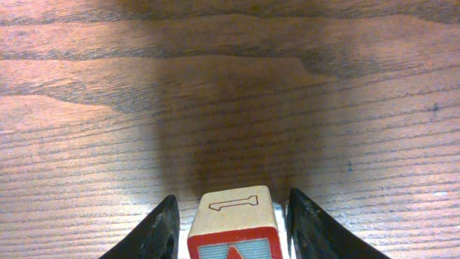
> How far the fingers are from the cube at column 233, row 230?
0.9 inches.
